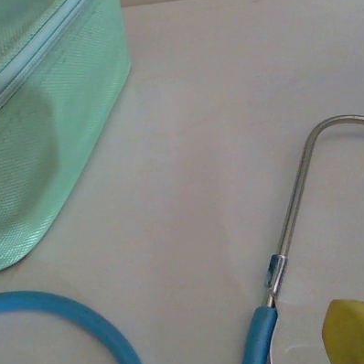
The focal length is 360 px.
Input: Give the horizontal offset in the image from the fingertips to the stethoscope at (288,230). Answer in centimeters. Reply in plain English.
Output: The side offset from the fingertips to the stethoscope at (288,230) works out to 7.1 cm to the right.
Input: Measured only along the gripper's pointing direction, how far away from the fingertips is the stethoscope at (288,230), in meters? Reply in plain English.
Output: Along the gripper's pointing direction, the stethoscope at (288,230) lies ahead of the fingertips by 0.077 m.
